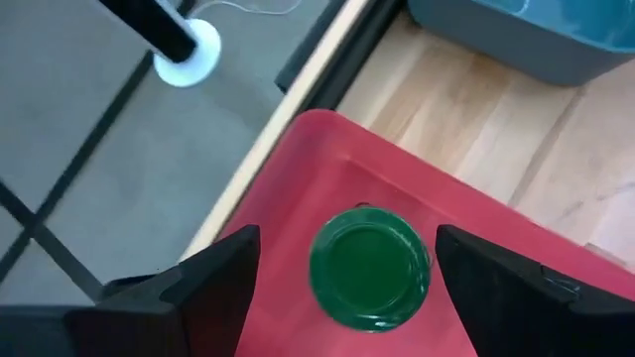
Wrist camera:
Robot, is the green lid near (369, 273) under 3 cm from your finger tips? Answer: Yes
